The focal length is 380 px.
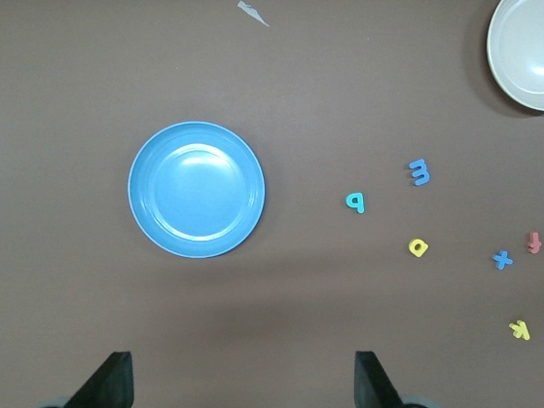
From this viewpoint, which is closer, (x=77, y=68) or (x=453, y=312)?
(x=77, y=68)

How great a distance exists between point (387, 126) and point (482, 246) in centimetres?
24.1

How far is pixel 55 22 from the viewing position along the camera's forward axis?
548 mm

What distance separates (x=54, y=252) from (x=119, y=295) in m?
0.118

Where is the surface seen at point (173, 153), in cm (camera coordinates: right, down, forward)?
(-14.4, -7.4, 55.5)

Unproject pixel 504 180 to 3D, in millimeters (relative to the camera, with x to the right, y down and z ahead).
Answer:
(358, -36, 582)

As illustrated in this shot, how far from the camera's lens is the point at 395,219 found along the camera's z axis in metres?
0.580

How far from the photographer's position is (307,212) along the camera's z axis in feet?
1.888

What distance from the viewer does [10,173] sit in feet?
1.833

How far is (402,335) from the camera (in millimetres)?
592

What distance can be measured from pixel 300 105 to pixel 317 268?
0.811 ft

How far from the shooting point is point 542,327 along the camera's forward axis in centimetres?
59.8

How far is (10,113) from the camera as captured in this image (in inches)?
21.79

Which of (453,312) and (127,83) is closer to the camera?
(127,83)

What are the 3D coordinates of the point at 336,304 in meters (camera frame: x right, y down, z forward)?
(0.100, 0.157, 0.585)

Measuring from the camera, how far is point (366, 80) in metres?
0.566

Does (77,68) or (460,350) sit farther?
(460,350)

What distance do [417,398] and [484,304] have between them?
186mm

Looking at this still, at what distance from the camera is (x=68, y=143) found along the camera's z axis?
0.559 m

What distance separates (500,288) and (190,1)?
2.115 feet

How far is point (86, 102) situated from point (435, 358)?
2.196ft
